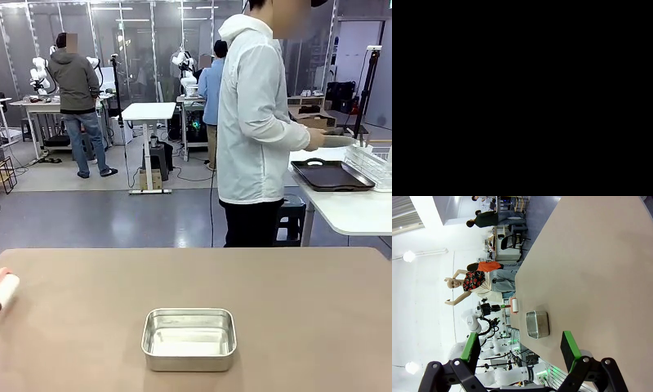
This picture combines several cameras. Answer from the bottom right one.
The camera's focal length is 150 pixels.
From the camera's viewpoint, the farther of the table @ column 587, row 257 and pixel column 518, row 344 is pixel column 518, row 344.
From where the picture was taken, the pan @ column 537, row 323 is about 0.6 m away.
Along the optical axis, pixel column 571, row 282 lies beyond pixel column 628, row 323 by 0.2 m.
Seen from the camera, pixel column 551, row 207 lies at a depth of 2.2 m.
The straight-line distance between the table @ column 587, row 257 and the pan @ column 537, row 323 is 0.3 m.
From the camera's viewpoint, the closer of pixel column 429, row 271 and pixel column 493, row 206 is pixel column 493, row 206.
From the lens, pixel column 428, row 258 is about 4.4 m away.
